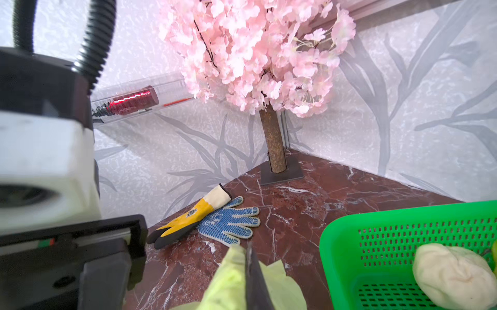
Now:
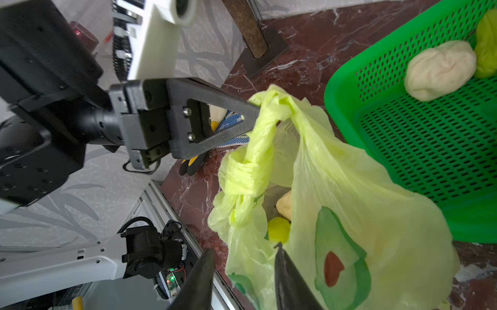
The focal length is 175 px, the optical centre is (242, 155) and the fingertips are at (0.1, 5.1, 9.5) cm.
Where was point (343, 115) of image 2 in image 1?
[337, 273]
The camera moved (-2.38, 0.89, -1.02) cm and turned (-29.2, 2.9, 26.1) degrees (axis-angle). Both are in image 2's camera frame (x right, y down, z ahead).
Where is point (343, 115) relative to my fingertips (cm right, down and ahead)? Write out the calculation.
Same point in image 1: (337, 273)
Lens distortion: small, but non-square pixels can throw off triangulation
Depth by eye ≈ 26.8 cm
Right of the camera ≈ 15.6 cm
Down from the camera ≈ -5.8 cm
Offset = (right, down, depth) - fingertips = (15.6, -5.8, 26.8) - (0.1, 5.1, 9.5) = (15.5, -10.9, 17.3) cm
Would closing now pinch that exact spot? no
